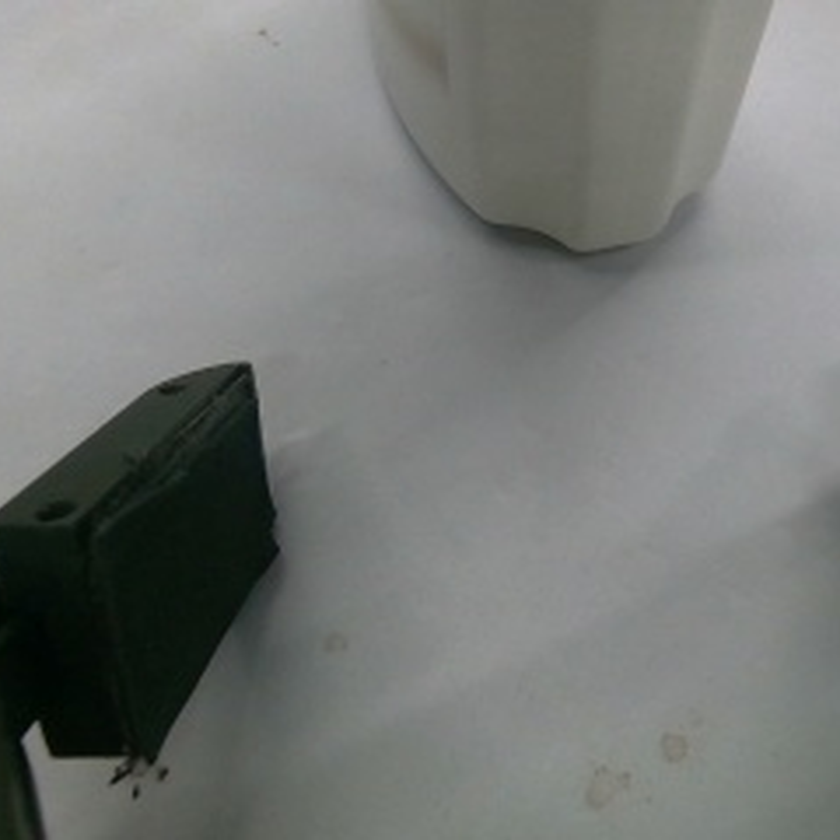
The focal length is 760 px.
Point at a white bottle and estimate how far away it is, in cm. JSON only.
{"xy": [565, 96], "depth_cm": 9.7}
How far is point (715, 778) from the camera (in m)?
0.09
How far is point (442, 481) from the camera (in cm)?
10.7
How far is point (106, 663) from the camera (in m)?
0.06
